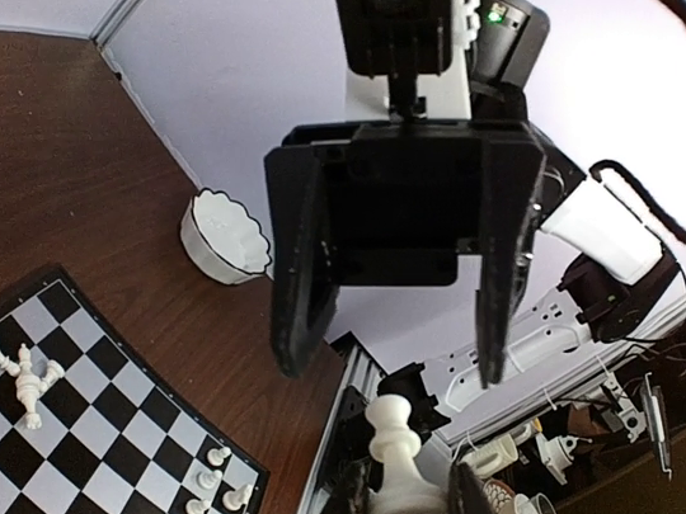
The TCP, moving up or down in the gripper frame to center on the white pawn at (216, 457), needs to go 20.4 cm down.
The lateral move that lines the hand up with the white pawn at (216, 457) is 16.7 cm to the left.
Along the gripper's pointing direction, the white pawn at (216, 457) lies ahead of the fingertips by 16.0 cm.
